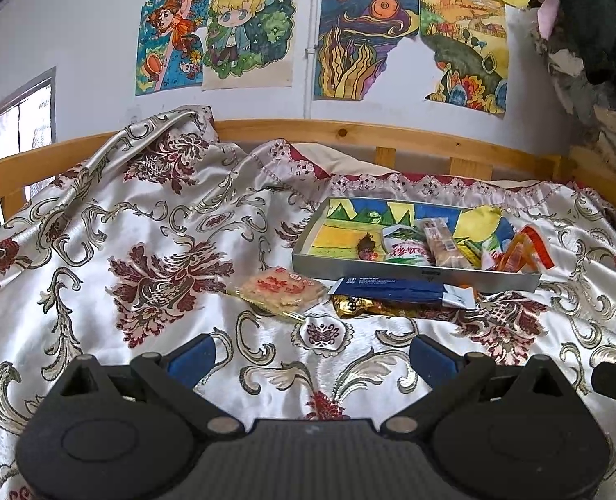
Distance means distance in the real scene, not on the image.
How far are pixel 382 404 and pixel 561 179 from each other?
80.5 cm

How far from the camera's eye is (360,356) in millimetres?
241

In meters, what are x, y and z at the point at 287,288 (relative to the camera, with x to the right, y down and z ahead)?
(-0.022, 0.043, 0.334)

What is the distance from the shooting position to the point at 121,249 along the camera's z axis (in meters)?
0.325

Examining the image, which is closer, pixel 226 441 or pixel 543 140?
pixel 226 441

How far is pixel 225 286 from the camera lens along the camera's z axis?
309 mm

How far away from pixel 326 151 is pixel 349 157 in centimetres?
5.7

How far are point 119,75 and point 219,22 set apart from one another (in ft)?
1.255

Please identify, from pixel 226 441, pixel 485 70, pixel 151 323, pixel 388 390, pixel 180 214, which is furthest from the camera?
pixel 485 70

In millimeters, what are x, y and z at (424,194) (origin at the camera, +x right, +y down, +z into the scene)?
(245, -118, 600)

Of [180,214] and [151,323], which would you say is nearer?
[151,323]

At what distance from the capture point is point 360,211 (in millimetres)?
598

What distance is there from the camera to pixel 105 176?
393mm

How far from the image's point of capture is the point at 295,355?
0.245 metres

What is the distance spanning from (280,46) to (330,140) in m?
0.304

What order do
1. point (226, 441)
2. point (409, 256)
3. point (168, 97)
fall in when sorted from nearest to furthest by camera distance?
point (226, 441), point (409, 256), point (168, 97)

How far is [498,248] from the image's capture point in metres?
0.374

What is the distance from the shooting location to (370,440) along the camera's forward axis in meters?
0.050

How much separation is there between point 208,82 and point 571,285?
3.056ft

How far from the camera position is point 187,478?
0.040 meters

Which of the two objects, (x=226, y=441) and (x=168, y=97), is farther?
(x=168, y=97)

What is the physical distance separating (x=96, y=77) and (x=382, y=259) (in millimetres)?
1096

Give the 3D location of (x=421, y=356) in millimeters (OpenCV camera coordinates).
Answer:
(50, 47, 123)
